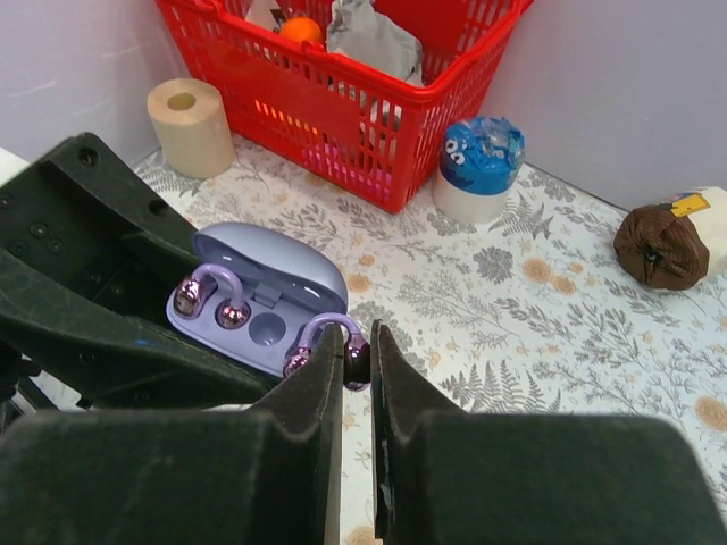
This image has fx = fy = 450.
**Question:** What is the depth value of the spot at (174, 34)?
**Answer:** About 62.2 cm from the camera.

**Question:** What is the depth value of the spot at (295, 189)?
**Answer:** About 69.3 cm from the camera.

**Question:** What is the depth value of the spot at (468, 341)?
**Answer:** About 56.4 cm from the camera.

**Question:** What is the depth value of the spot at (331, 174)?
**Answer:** About 67.9 cm from the camera.

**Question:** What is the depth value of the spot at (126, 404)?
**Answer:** About 18.8 cm from the camera.

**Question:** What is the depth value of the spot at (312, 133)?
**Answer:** About 63.1 cm from the camera.

